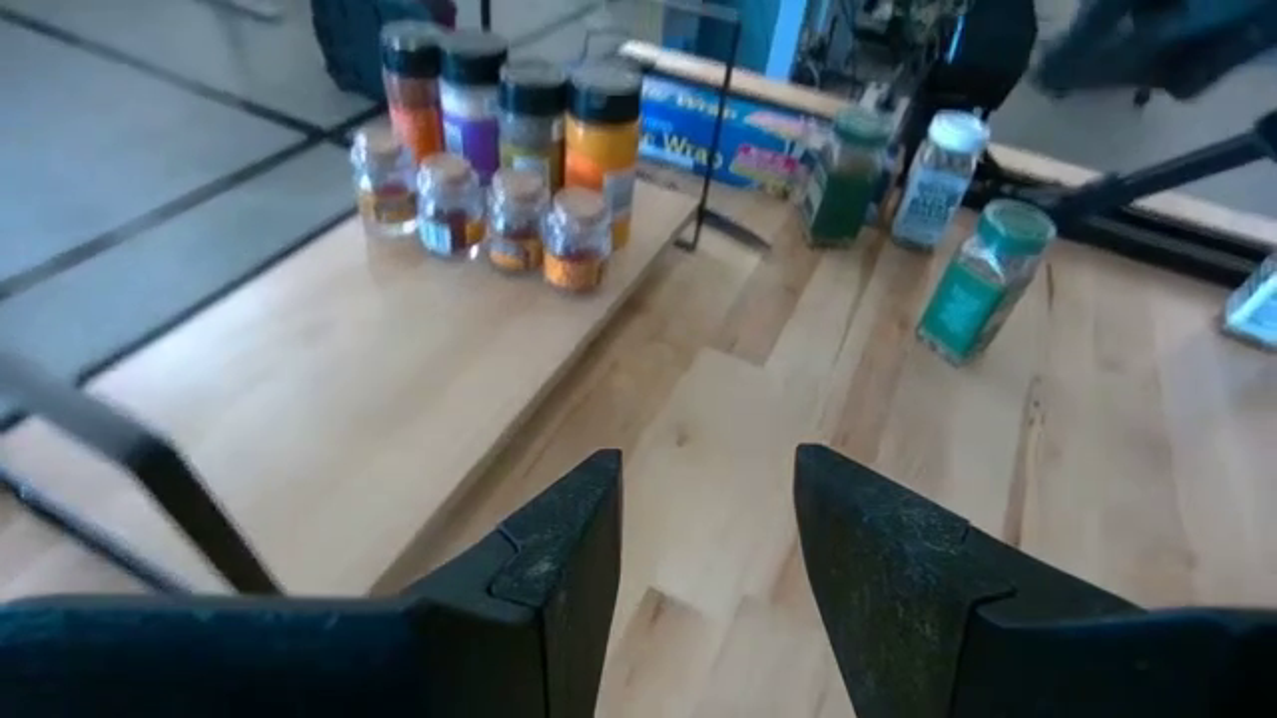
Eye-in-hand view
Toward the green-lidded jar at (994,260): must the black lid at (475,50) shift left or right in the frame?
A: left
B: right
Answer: B: right
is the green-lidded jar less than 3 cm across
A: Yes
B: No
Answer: B: No
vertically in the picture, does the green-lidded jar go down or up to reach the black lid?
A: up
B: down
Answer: A: up
